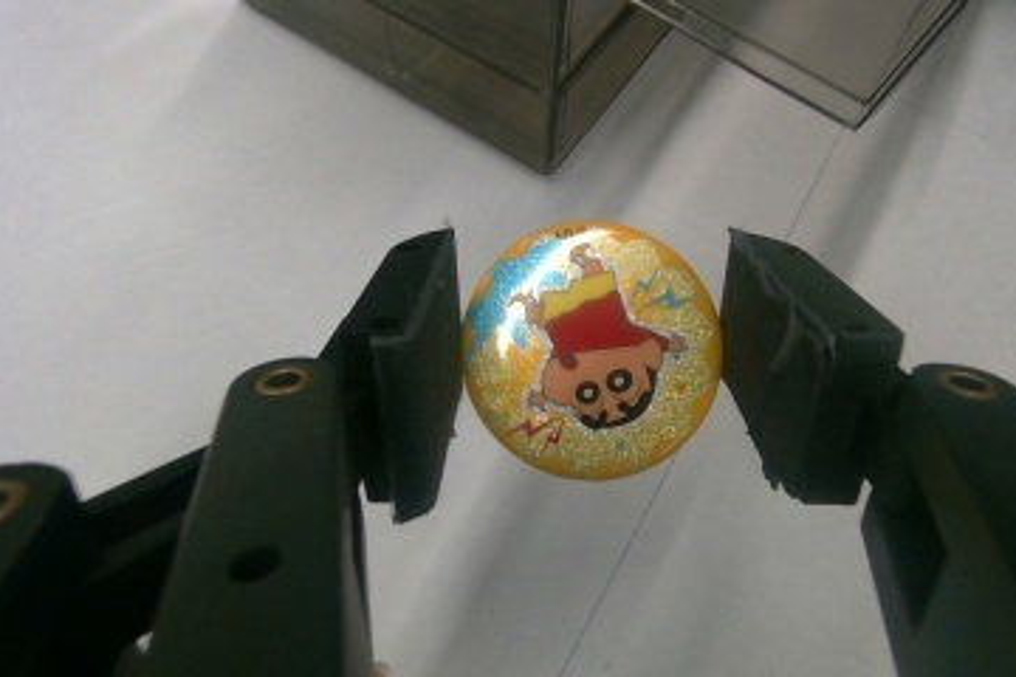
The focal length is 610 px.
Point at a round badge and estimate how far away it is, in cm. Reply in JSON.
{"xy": [588, 325], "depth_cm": 9.3}
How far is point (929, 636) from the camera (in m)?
0.06
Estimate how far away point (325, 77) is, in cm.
21.0
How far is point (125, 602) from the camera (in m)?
0.06
